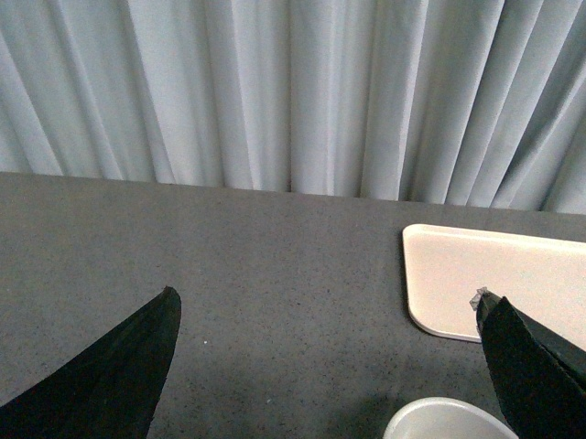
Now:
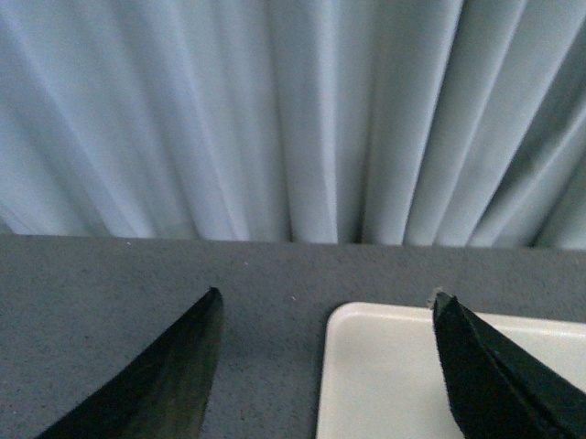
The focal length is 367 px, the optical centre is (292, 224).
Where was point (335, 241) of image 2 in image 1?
[396, 201]
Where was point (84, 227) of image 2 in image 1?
[211, 185]
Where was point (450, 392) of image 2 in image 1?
on the gripper
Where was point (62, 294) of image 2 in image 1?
[212, 217]
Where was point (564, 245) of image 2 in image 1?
[558, 210]
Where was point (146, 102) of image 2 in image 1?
[290, 92]
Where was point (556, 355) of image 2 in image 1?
[553, 257]
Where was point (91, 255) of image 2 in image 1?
[223, 199]
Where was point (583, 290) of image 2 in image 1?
[571, 231]
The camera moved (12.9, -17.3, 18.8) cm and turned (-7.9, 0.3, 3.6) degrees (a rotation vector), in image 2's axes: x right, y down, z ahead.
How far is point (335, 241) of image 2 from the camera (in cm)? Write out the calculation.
In image 1: (396, 201)
Lens distortion: small
Corrected for the turn = (396, 201) rotated by (7.9, -0.3, -3.6) degrees = (393, 143)
Parallax in y = 143 − 241 = -98 px
Pixels from centre = 143 − 224 = -81 px
Depth = (focal length × move down − pixels from centre × move ahead) ÷ parallax = (367 × (-17.3) − (-81) × 18.8) ÷ (-98) = (-6349.1 − (-1522.8)) ÷ (-98) = -4826.3 ÷ (-98) = 49.2 cm
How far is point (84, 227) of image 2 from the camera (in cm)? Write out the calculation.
In image 1: (211, 185)
Lens distortion: small
Corrected for the turn = (211, 185) rotated by (7.9, -0.3, -3.6) degrees = (203, 138)
Parallax in x = 203 − 84 = 119 px
Pixels from centre = 203 − 292 = -89 px
Depth = (focal length × move right − pixels from centre × move ahead) ÷ parallax = (367 × 12.9 − (-89) × 18.8) ÷ 119 = (4734.3 − (-1673.2)) ÷ 119 = 6407.5 ÷ 119 = 53.8 cm
